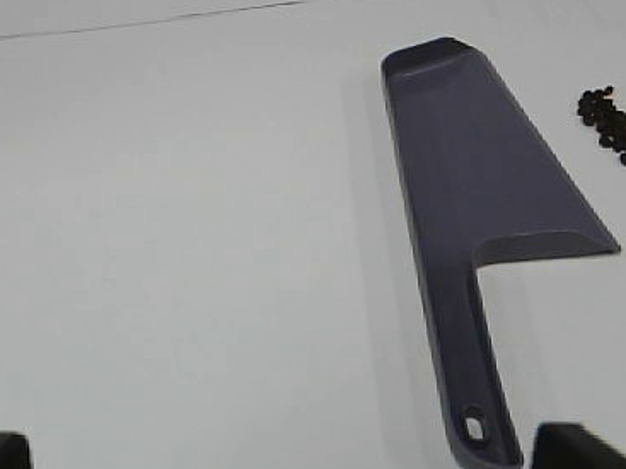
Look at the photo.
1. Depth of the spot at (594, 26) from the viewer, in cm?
61.6 centimetres
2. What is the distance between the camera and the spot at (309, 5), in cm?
65.4 centimetres
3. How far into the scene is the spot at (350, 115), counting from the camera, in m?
0.564 metres
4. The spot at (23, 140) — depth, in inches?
22.1 inches
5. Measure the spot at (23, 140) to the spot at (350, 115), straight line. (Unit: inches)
8.7 inches
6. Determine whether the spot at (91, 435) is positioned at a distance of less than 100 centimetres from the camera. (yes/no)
yes
